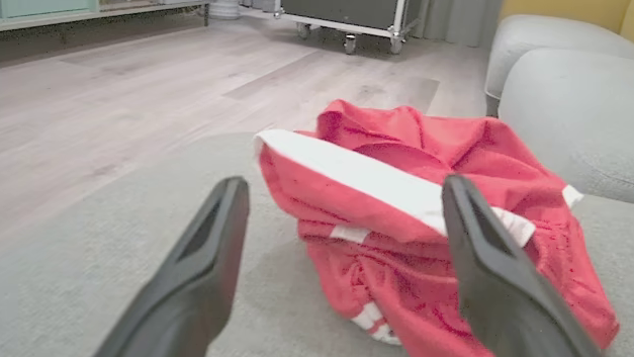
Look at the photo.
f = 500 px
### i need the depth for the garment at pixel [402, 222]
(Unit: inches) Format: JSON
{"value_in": 9.1}

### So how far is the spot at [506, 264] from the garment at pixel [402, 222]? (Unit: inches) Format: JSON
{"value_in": 6.1}

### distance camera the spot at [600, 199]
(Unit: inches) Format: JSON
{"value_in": 17.8}

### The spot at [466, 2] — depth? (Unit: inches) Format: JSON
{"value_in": 133.9}

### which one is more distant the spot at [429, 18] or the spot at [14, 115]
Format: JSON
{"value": "spot at [429, 18]"}

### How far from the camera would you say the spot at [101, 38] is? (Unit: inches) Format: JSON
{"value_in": 92.8}

